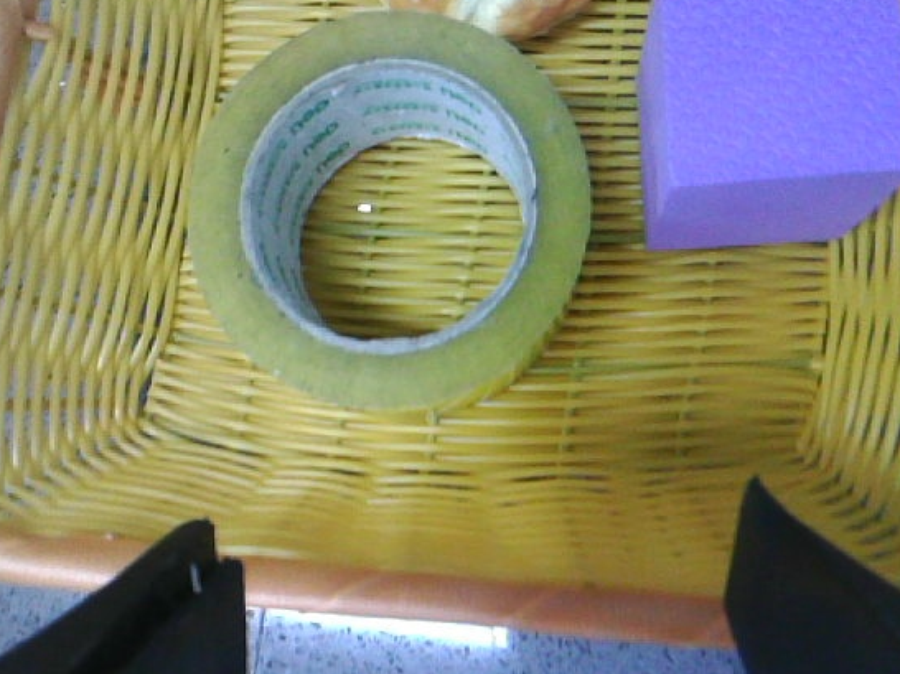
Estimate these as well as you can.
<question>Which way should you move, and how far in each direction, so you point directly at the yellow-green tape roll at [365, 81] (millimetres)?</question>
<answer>32 mm left, 62 mm up</answer>
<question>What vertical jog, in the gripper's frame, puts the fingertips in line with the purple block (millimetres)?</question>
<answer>57 mm up</answer>
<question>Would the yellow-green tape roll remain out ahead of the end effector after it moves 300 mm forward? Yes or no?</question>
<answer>no</answer>
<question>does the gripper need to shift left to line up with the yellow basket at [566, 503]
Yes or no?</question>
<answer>no</answer>
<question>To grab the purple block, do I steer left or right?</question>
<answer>right</answer>
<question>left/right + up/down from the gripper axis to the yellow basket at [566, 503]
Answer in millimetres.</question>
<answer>26 mm right, 55 mm down</answer>
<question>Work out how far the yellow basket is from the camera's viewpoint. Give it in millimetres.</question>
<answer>240 mm</answer>
